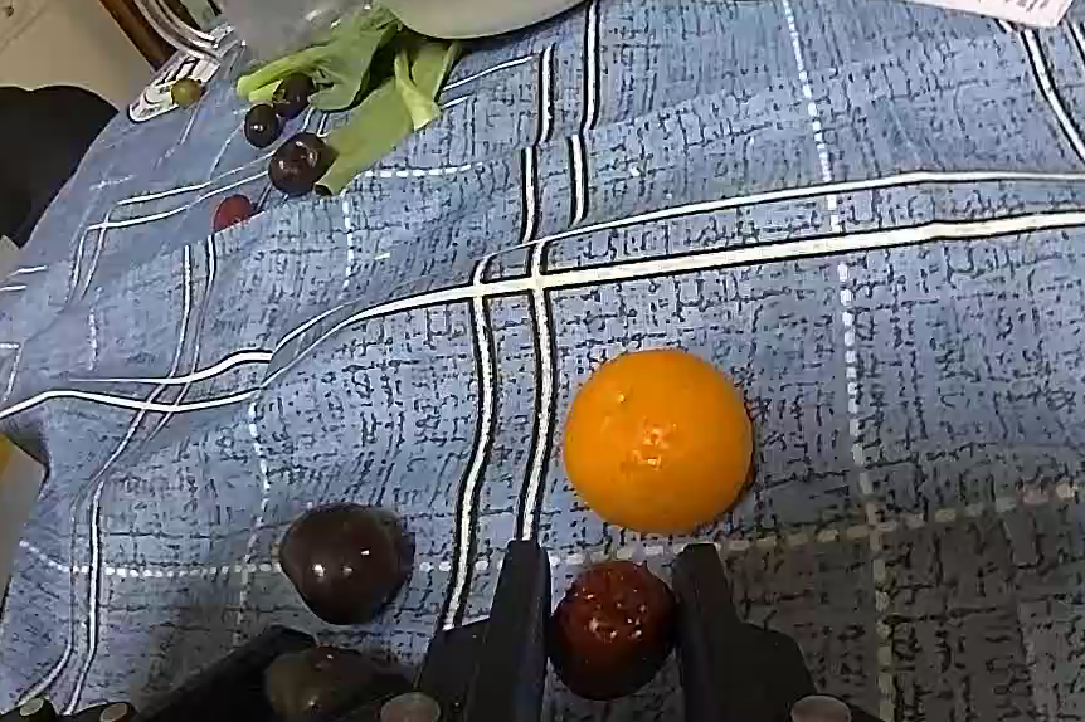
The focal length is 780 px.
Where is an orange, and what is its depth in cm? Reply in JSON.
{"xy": [658, 435], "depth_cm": 13.3}
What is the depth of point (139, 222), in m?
0.374
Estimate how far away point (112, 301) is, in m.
0.301
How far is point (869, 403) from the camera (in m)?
0.147
